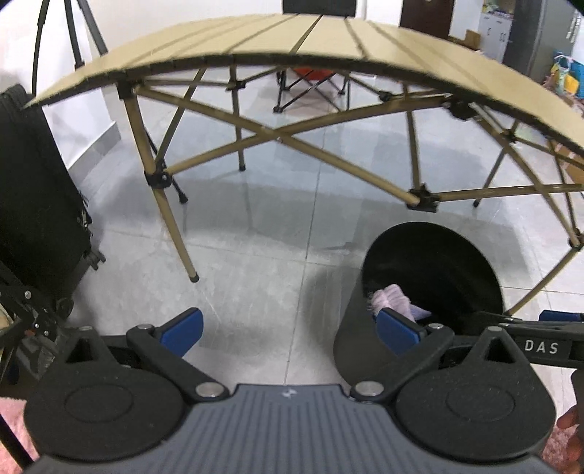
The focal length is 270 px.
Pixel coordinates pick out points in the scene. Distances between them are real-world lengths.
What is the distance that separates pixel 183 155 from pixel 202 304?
631 mm

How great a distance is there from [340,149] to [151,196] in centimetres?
69.7

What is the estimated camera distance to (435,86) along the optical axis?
0.172 meters

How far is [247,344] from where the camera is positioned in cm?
53.3

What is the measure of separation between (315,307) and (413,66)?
50.5 cm

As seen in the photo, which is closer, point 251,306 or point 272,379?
point 272,379

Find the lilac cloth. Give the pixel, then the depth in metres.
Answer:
(392, 297), 0.440 metres

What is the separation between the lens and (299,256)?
672 millimetres

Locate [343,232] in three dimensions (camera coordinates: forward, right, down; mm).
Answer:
(722, 140, -31)

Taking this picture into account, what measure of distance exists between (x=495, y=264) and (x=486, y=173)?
52.4 centimetres

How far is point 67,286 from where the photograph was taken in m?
0.587

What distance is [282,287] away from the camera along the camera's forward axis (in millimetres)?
618

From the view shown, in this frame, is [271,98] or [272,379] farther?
[271,98]

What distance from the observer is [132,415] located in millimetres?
44

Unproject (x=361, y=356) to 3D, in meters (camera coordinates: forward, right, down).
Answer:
(0.351, 0.098, 0.158)

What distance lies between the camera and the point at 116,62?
0.230m

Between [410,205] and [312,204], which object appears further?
[312,204]

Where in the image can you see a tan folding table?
(292, 40)

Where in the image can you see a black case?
(33, 204)

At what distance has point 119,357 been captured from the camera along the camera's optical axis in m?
0.079
